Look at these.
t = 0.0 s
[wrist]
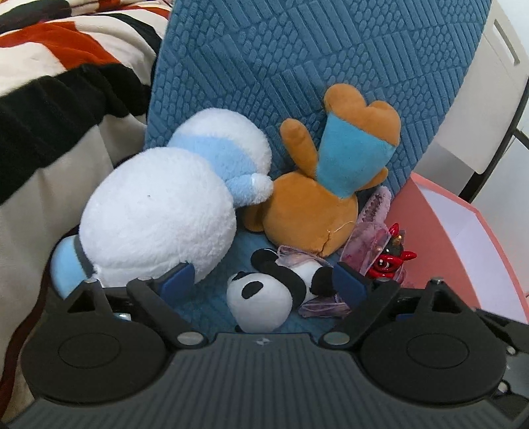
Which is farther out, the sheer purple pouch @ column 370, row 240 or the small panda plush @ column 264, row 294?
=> sheer purple pouch
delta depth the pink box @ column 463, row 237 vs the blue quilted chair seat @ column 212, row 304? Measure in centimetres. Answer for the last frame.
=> 21.0
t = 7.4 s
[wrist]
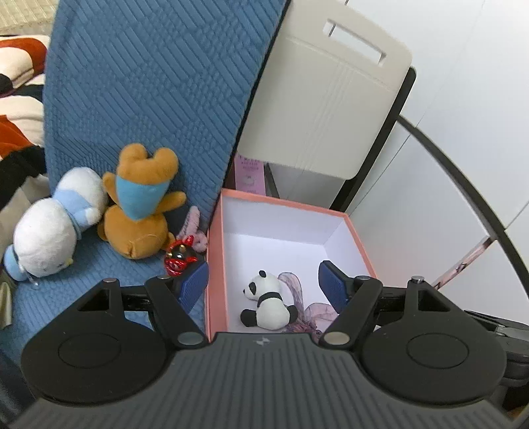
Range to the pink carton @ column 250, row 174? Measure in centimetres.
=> 112.2
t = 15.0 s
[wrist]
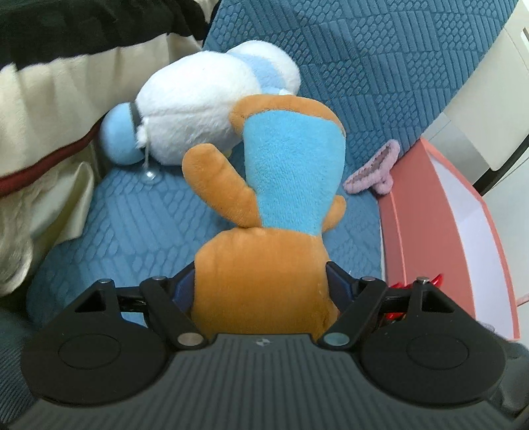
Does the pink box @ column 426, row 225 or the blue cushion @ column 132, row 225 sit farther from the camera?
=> pink box
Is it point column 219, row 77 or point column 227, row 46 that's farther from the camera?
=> point column 227, row 46
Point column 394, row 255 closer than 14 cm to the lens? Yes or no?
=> No
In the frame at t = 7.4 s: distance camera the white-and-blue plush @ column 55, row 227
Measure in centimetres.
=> 28.0
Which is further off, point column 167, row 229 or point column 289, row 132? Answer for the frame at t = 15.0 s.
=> point column 167, row 229
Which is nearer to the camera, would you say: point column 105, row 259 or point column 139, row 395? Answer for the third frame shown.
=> point column 139, row 395
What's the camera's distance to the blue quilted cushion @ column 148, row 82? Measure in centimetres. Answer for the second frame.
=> 31.5
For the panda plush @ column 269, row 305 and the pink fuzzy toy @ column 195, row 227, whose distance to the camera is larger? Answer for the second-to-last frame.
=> pink fuzzy toy
